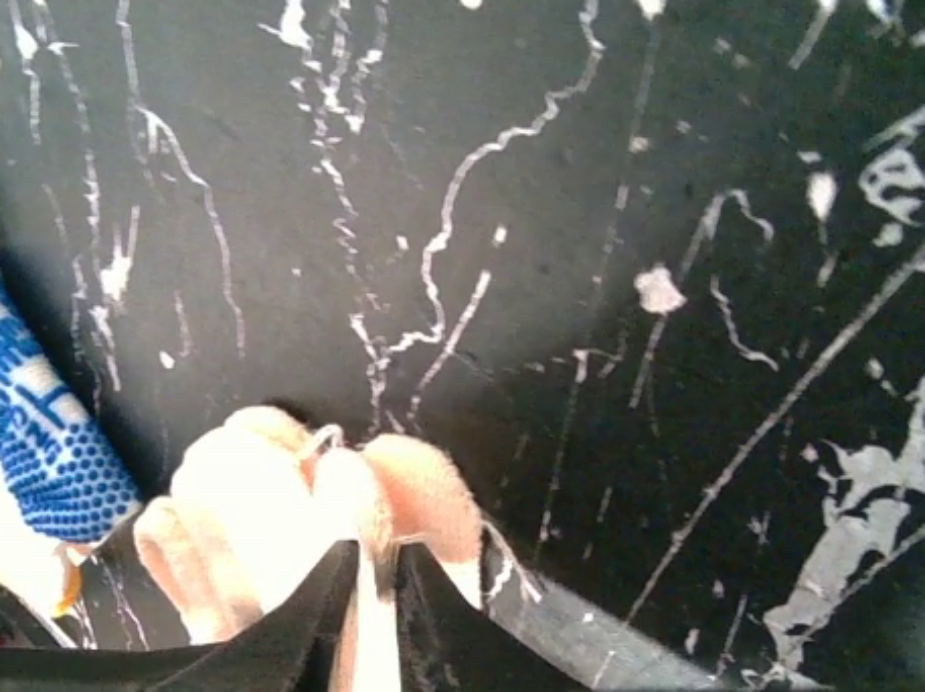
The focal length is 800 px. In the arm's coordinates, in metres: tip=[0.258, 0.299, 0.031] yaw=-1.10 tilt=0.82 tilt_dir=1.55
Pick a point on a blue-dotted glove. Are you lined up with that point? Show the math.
Blue-dotted glove: pixel (69, 482)
Where the gripper would land, going straight down: (378, 556)
Offset right in the picture ~ -0.125 m
Offset up in the picture ~ -0.035 m (measured parallel to the ground, though from here the point appears above the landing spot)
Picture right, in the arm's axes = (cos(yaw), sin(yaw)) = (cos(-1.10), sin(-1.10)) = (0.454, -0.891)
Picture up, in the arm's axes = (-sin(yaw), cos(yaw)) = (0.891, 0.454)
Move = offset right * picture right + offset up * picture up = -0.125 * (0.454, -0.891) + (-0.035) * (0.891, 0.454) = (-0.088, 0.095) m
Target = tip + move = (0.258, 0.299) + (-0.088, 0.095) = (0.170, 0.394) m
Distance to move = sqrt((-0.088)**2 + 0.095**2) = 0.129 m
Lined up (within 0.02 m)? 0.129 >= 0.02, so no
